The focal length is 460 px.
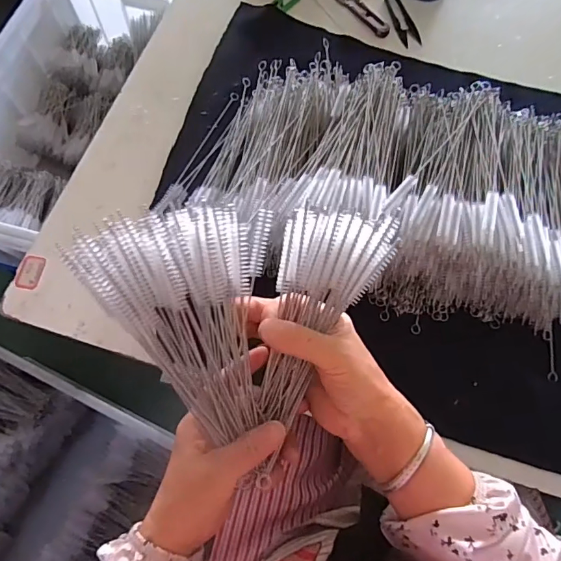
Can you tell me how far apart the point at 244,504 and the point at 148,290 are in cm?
28.7

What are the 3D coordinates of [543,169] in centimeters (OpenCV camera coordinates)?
(26.8, -11.3, 46.0)

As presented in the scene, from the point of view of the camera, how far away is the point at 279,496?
46.9 cm

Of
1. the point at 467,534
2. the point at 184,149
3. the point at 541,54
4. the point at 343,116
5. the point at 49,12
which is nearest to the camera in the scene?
the point at 467,534

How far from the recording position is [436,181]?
1.392 feet

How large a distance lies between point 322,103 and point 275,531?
454 mm

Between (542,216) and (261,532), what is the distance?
415mm

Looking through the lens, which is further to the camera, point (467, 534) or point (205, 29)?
point (205, 29)

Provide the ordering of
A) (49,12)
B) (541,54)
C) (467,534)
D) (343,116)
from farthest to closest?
(49,12), (541,54), (343,116), (467,534)

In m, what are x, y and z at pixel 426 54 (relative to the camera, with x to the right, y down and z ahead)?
(0.196, -0.302, 0.605)

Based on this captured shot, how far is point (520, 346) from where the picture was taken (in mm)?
484

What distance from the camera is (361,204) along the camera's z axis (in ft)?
1.319

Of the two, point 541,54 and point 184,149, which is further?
point 541,54

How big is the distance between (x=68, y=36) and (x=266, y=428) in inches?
41.00

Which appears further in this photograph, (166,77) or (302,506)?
(166,77)

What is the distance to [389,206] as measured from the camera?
0.407m

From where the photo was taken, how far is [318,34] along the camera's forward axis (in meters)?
0.622

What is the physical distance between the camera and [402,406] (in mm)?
321

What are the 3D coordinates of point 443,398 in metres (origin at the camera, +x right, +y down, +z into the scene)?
(0.176, 0.127, 0.494)

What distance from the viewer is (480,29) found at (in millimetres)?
627

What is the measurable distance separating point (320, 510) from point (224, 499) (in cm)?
21.4

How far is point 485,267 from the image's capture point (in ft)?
1.321

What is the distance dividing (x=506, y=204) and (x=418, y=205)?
0.074 meters
